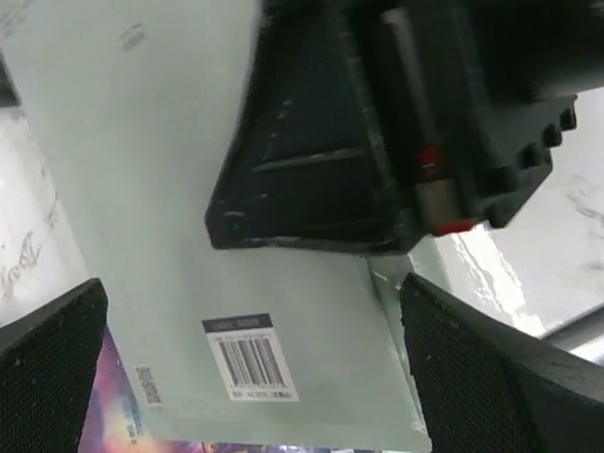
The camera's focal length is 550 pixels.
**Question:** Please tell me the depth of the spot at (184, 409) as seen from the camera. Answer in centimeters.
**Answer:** 22.4 centimeters

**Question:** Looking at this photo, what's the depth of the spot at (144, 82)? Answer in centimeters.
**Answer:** 18.9 centimeters

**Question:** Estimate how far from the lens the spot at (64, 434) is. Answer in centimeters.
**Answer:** 11.5 centimeters

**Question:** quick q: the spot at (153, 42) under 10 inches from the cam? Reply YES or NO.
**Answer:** YES

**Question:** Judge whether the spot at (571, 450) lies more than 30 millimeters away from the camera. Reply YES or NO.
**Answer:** YES

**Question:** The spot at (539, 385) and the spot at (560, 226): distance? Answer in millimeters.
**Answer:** 205 millimeters

